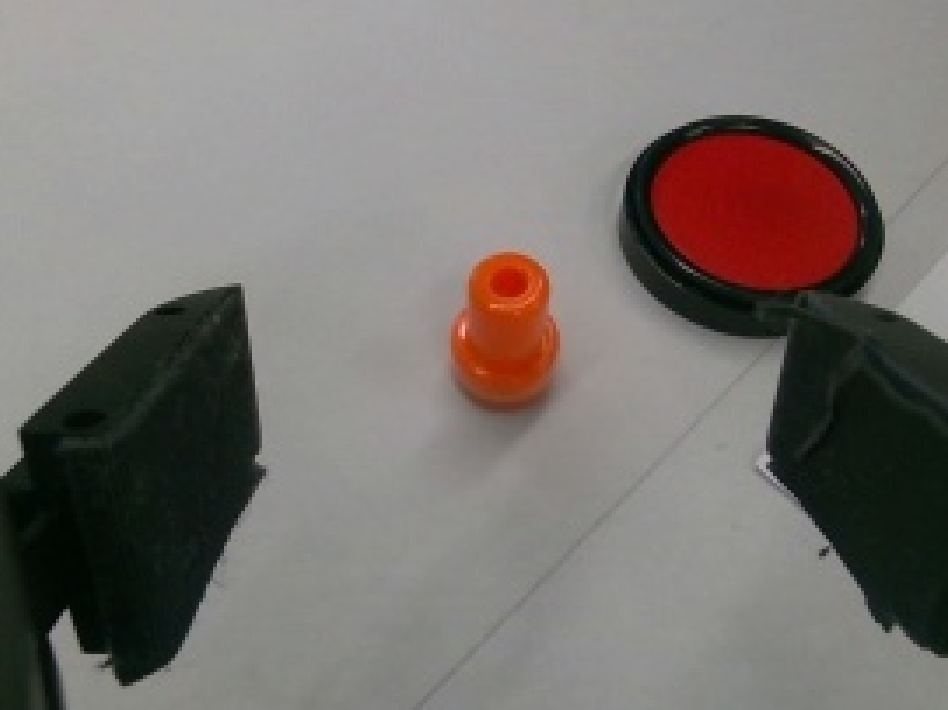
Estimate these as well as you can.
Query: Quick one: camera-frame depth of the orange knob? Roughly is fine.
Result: 17 cm
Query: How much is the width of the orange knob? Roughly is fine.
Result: 2 cm
